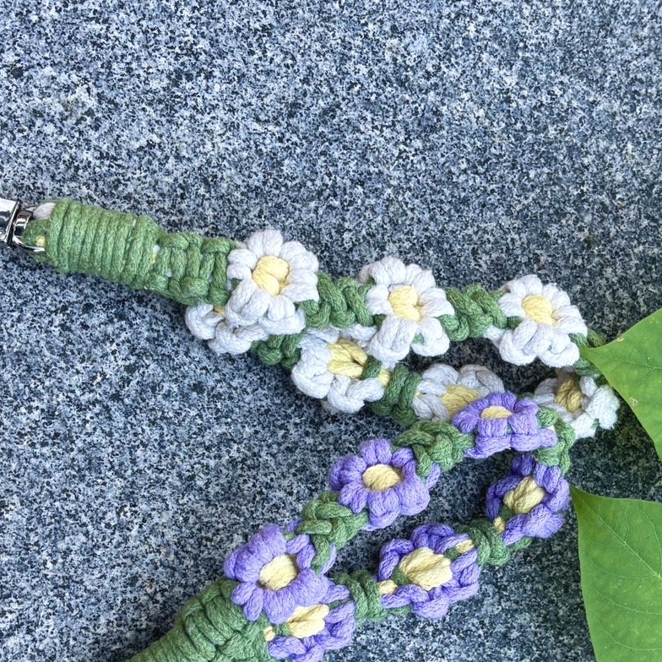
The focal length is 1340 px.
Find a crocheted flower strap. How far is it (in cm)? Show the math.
Location: (333, 313)
Opposite edges: (23, 234), (607, 388)
Apparent span = sqrt((607 - 23)^2 + (388 - 234)^2) = 604 px
Real span ≈ 14.9 cm
Distance = focal length * real span / apparent span = 1340 * 14.9 / 604 = 33.1 cm
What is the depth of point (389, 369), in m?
0.342
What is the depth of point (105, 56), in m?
0.335
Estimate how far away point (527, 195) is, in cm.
35.1
